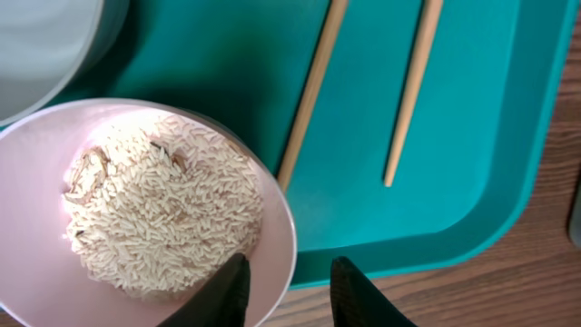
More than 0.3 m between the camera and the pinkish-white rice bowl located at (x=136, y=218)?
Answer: No
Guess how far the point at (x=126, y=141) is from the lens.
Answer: Estimated at 0.13 m.
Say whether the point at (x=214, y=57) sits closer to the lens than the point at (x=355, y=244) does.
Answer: Yes
